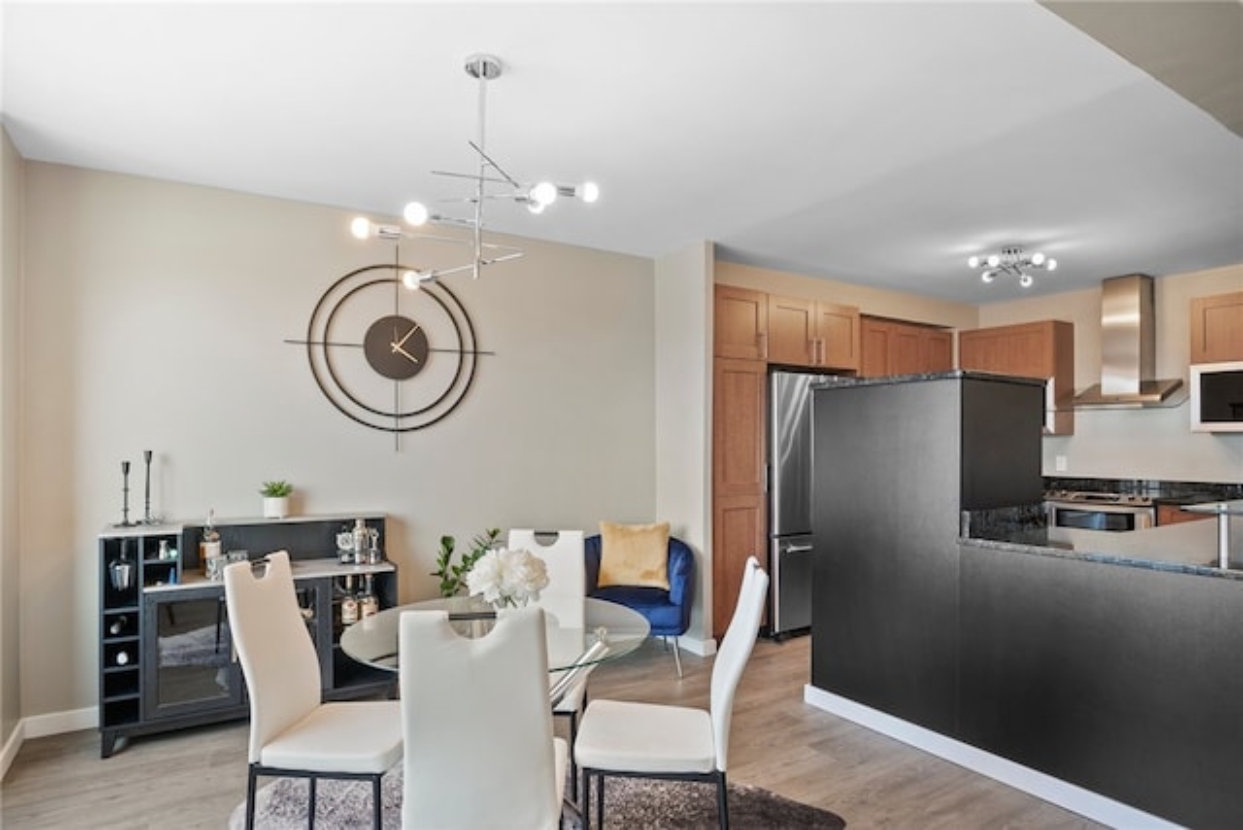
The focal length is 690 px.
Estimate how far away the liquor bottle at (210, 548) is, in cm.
328.1
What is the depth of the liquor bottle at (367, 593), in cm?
353.4
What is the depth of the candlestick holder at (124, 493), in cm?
327.7
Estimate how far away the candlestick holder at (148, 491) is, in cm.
330.3
